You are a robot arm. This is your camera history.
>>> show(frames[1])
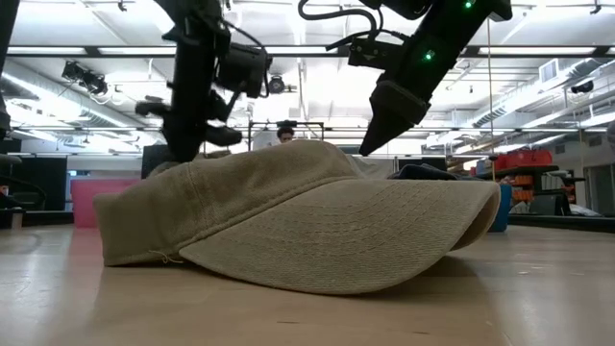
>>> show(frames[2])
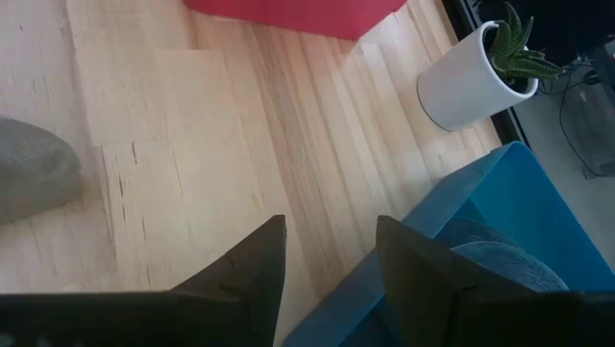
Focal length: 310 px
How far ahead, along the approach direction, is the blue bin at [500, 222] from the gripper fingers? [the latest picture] 164 millimetres
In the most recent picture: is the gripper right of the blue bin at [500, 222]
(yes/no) no
